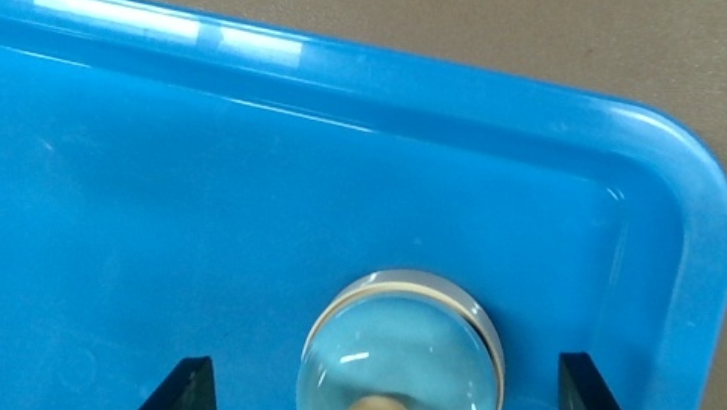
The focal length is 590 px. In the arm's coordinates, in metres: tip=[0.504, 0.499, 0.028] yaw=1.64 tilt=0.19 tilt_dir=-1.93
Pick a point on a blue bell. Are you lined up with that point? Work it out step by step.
Blue bell: at (399, 401)
Where the gripper would land: (386, 365)
Error right in the image ≈ 0.006 m
Error up in the image ≈ -0.005 m
Image right, in the arm's axes = (cos(yaw), sin(yaw)) = (cos(1.64), sin(1.64)) = (-0.069, 0.998)
Image up, in the arm's axes = (-sin(yaw), cos(yaw)) = (-0.998, -0.069)
Move = error right · image right + error up · image up = 0.006 · (-0.069, 0.998) + (-0.005) · (-0.998, -0.069) = (0.005, 0.006) m
Goal = tip + move = (0.504, 0.499) + (0.005, 0.006) = (0.509, 0.505) m
Distance to move = √(0.005² + 0.006²) = 0.008 m
Lined up (within 0.02 m)? 0.008 < 0.02, so yes
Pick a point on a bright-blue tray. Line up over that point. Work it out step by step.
Bright-blue tray: at (390, 164)
Where the gripper would land: (386, 365)
Error right in the image ≈ -0.003 m
Error up in the image ≈ 0.054 m
Image right, in the arm's axes = (cos(yaw), sin(yaw)) = (cos(1.64), sin(1.64)) = (-0.069, 0.998)
Image up, in the arm's axes = (-sin(yaw), cos(yaw)) = (-0.998, -0.069)
Move = error right · image right + error up · image up = -0.003 · (-0.069, 0.998) + 0.054 · (-0.998, -0.069) = (-0.054, -0.007) m
Goal = tip + move = (0.504, 0.499) + (-0.054, -0.007) = (0.450, 0.492) m
Distance to move = √((-0.054)² + (-0.007)²) = 0.054 m
Lined up before moving (within 0.02 m)? 0.054 ≥ 0.02, so no
